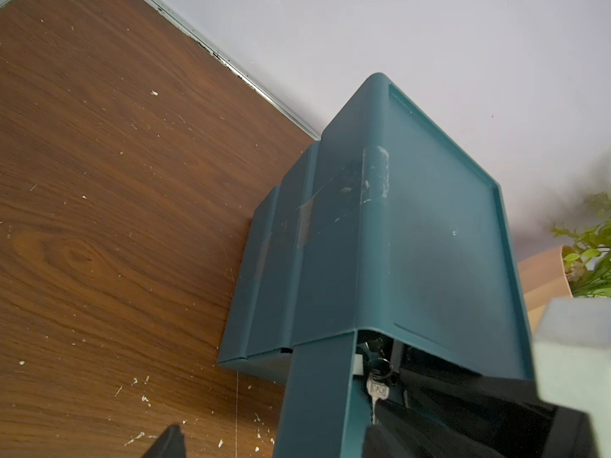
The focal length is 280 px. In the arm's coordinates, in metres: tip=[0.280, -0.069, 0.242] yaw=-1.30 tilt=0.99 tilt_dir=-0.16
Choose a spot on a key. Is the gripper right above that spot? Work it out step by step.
Key: pixel (377, 389)
Going straight down, the gripper lands at: (147, 409)
Offset right in the image ≈ 0.147 m
Offset up in the image ≈ 0.014 m
Image right, in the arm's axes = (cos(yaw), sin(yaw)) = (cos(-1.30), sin(-1.30)) = (0.267, -0.964)
Image up, in the arm's axes = (-sin(yaw), cos(yaw)) = (0.964, 0.267)
Move = offset right × image right + offset up × image up = 0.147 × (0.267, -0.964) + 0.014 × (0.964, 0.267) = (0.053, -0.138) m
New position = tip + move = (0.280, -0.069) + (0.053, -0.138) = (0.333, -0.207) m
Distance to move = √(0.053² + (-0.138)²) = 0.148 m
Lined up (within 0.02 m)? 0.148 ≥ 0.02, so no
